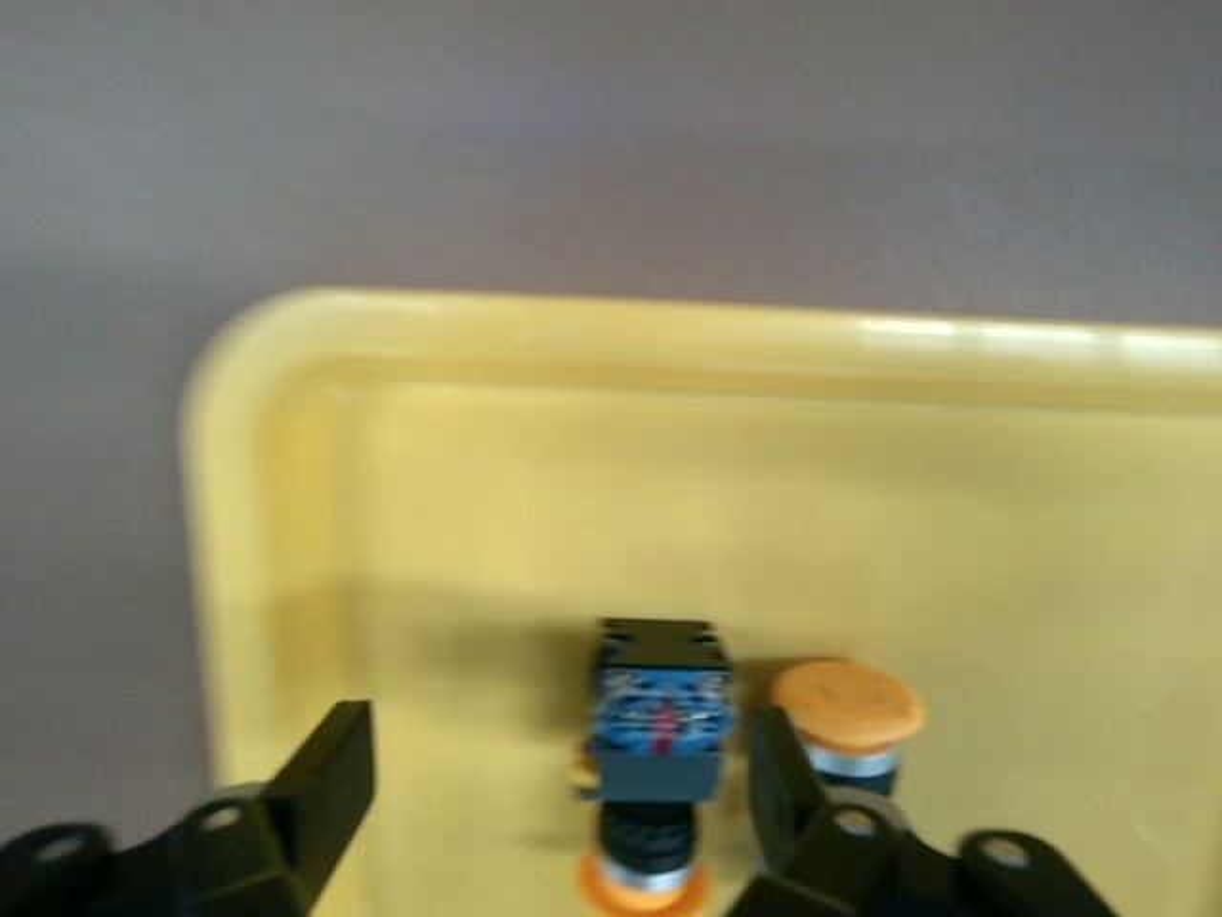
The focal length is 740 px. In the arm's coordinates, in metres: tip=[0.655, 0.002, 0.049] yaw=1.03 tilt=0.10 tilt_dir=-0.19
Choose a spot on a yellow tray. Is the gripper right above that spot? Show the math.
Yellow tray: at (440, 478)
Going straight down, the gripper lands at: (570, 630)
Error right in the image ≈ -0.034 m
Error up in the image ≈ 0.046 m
Image right, in the arm's axes = (cos(yaw), sin(yaw)) = (cos(1.03), sin(1.03)) = (0.515, 0.857)
Image up, in the arm's axes = (-sin(yaw), cos(yaw)) = (-0.857, 0.515)
Move = error right * image right + error up * image up = -0.034 * (0.515, 0.857) + 0.046 * (-0.857, 0.515) = (-0.057, -0.005) m
Goal = tip + move = (0.655, 0.002) + (-0.057, -0.005) = (0.598, -0.003) m
Distance to move = sqrt((-0.057)^2 + (-0.005)^2) = 0.057 m
Lined up (within 0.02 m)? 0.057 >= 0.02, so no
